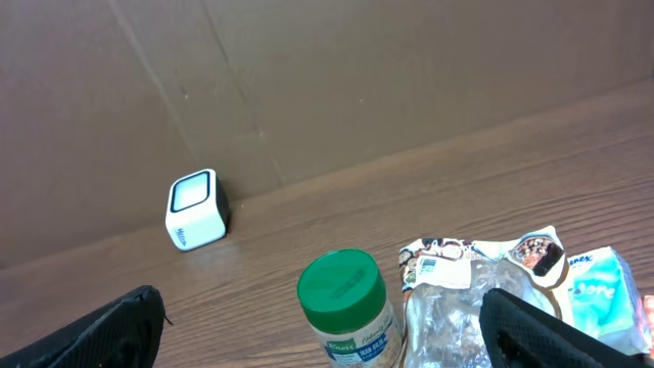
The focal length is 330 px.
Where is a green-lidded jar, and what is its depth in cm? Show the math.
Position in the image: (343, 296)
Endpoints: (310, 326), (389, 299)
Size in pixels = √((389 - 310)² + (326 - 299)²) = 83 px
True size ≈ 6.0 cm
Depth = focal length · true size / size in pixels = 330 · 6.0 / 83 = 23.9 cm
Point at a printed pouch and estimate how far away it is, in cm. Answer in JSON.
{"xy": [481, 254], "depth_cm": 29.8}
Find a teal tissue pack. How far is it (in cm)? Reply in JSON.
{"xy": [603, 291], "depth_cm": 22.0}
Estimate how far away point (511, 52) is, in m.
0.52
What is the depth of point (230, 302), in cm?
40.0
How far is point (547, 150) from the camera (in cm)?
45.0
